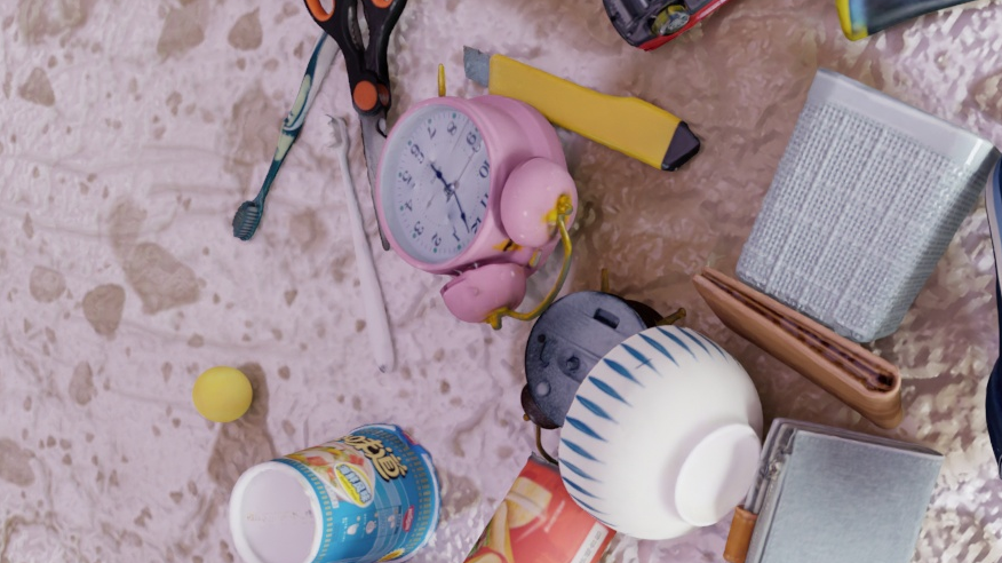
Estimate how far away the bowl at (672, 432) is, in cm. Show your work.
Edges: (660, 326), (659, 539)
True size ≈ 11.3 cm
Apparent size = √((660 - 659)² + (539 - 326)²) = 213 px
Focal length ≈ 1050 px
Distance = focal length · true size / apparent size = 1050 · 11.3 / 213 = 55.7 cm
